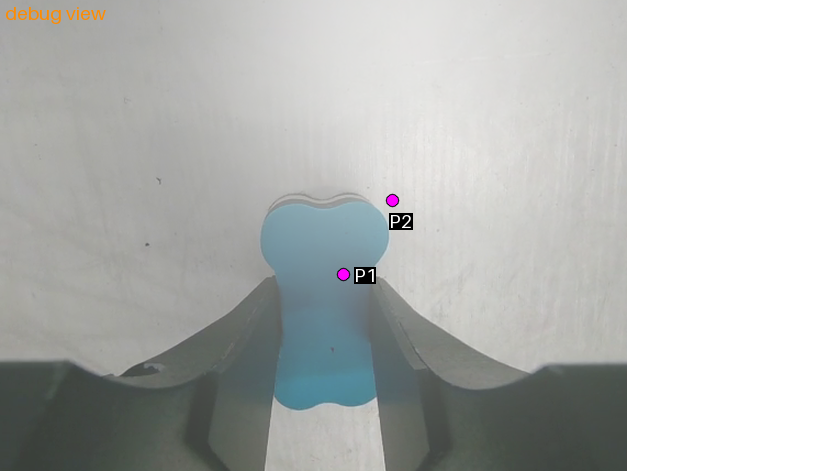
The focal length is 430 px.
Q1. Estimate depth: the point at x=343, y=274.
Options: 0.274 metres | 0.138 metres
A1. 0.138 metres

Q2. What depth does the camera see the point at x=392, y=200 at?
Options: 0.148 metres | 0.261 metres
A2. 0.148 metres

